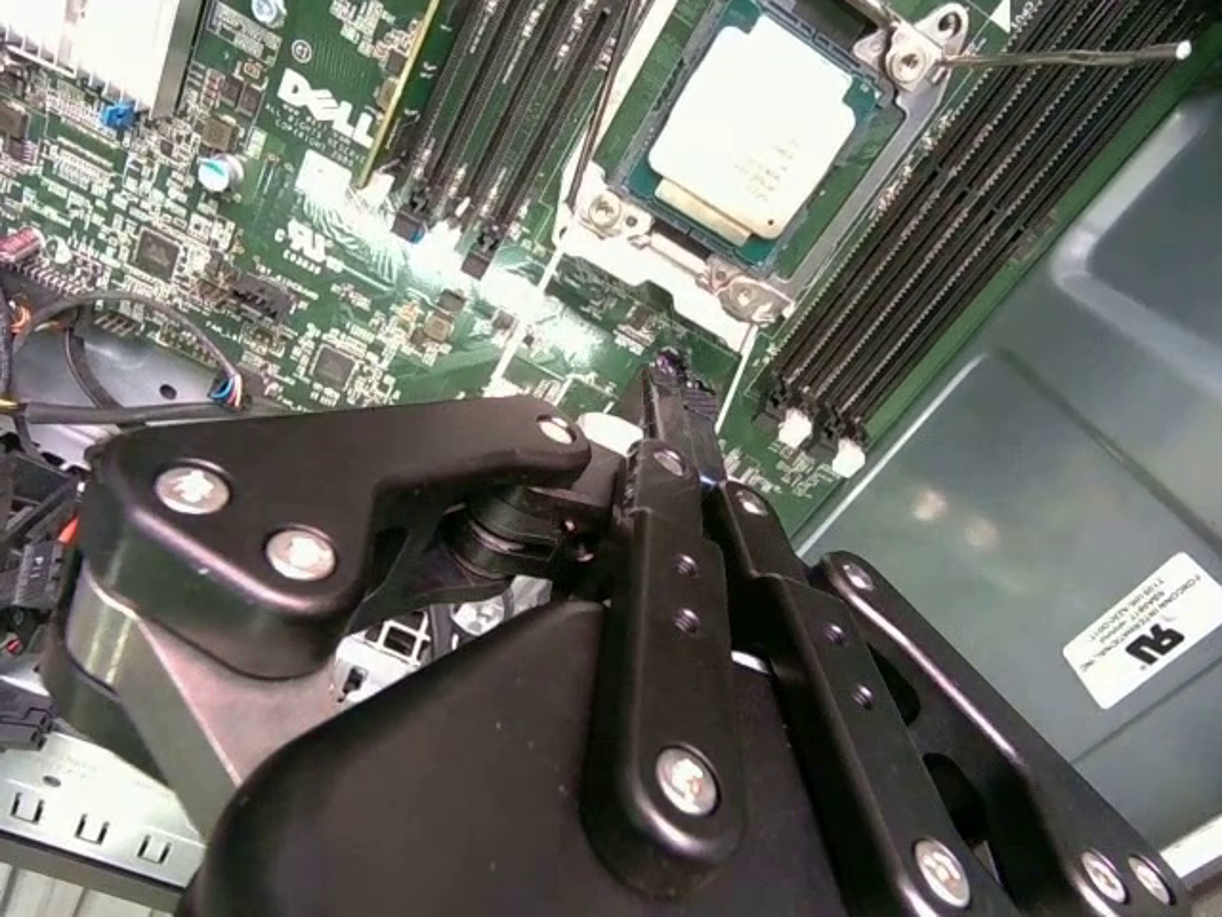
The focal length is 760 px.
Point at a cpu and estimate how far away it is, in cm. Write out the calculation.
Location: (764, 123)
Edges: (689, 83), (826, 170)
Apparent span = sqrt((826 - 689)**2 + (170 - 83)**2) = 162 px
Real span ~ 4.2 cm
Depth = focal length * real span / apparent span = 760 * 4.2 / 162 = 19.7 cm
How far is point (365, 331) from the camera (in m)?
0.231
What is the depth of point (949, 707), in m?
0.101
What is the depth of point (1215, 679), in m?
0.126
